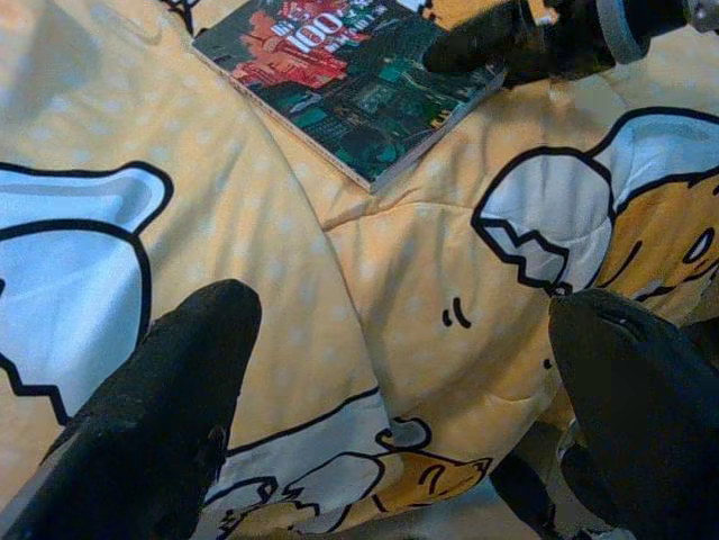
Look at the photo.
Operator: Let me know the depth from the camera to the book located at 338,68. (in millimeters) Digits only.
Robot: 342
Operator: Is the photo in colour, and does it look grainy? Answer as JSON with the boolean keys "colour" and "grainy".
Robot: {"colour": true, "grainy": true}
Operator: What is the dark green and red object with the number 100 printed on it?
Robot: A book
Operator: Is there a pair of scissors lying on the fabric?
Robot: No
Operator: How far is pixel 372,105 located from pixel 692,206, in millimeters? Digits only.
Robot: 255
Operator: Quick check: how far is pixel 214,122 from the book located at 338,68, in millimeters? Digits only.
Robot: 100
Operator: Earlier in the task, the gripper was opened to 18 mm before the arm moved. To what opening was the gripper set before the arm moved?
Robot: 18 mm
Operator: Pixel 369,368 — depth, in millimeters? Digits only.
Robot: 322
